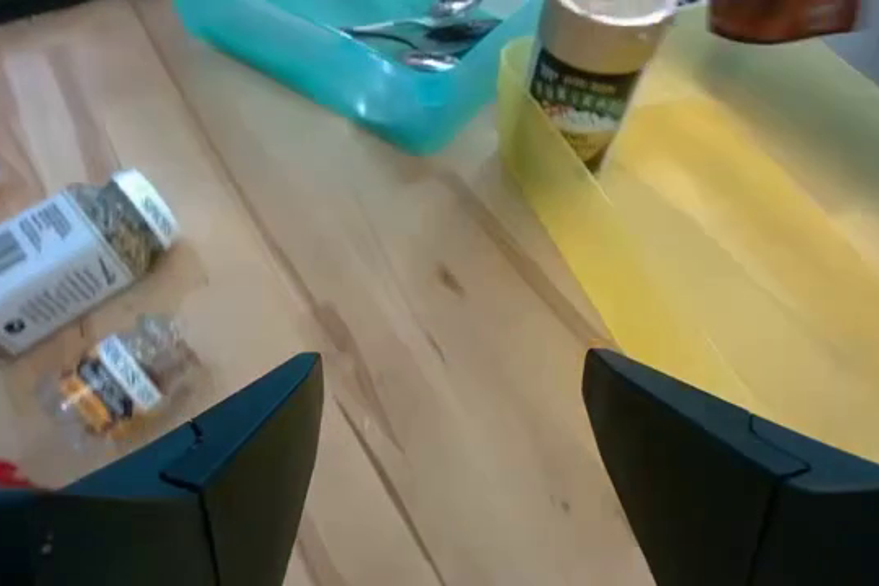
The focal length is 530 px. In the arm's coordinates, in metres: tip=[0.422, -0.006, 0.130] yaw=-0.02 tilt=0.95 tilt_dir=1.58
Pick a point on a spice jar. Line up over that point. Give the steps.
Spice jar: pixel (590, 74)
Spot straight below the gripper: (452, 515)
Error right in the picture ≈ 0.068 m
Error up in the picture ≈ 0.178 m
Picture right, in the arm's axes = (cos(yaw), sin(yaw)) = (cos(-0.02), sin(-0.02)) = (1.000, -0.020)
Picture up, in the arm's axes = (-sin(yaw), cos(yaw)) = (0.020, 1.000)
Move = error right × picture right + error up × picture up = 0.068 × (1.000, -0.020) + 0.178 × (0.020, 1.000) = (0.072, 0.177) m
Target = tip + move = (0.422, -0.006) + (0.072, 0.177) = (0.494, 0.171) m
Distance to move = √(0.072² + 0.177²) = 0.191 m
Lined up to begin with (within 0.02 m)? 0.191 ≥ 0.02, so no
